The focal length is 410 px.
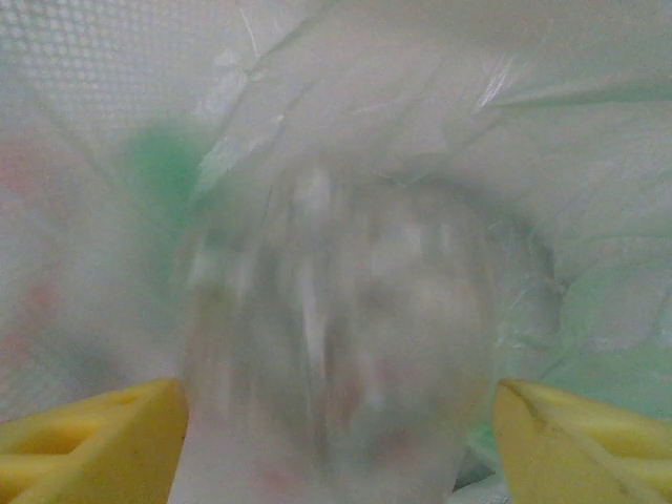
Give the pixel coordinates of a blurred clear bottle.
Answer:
[337, 345]

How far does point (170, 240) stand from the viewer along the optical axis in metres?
0.333

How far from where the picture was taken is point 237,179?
343 mm

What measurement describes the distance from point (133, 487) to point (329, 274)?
23.6cm

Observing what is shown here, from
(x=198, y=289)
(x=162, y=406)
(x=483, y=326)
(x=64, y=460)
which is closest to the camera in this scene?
(x=64, y=460)

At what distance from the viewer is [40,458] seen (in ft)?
0.198

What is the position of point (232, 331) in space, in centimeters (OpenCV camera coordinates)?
(-7.5, 5.9, 30.7)

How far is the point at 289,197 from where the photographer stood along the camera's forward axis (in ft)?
1.082

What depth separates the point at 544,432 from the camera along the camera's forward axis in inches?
2.83

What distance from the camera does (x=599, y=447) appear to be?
2.48 inches

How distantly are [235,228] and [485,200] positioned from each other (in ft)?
0.634

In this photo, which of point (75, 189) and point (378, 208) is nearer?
point (378, 208)

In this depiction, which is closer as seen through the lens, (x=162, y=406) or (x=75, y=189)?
(x=162, y=406)

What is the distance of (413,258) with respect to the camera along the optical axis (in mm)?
299

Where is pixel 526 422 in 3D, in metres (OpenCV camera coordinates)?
(0.037, 0.033, 0.078)

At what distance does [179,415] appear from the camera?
92 millimetres

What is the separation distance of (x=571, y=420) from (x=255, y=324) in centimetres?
25.8

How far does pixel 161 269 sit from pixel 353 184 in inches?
6.50
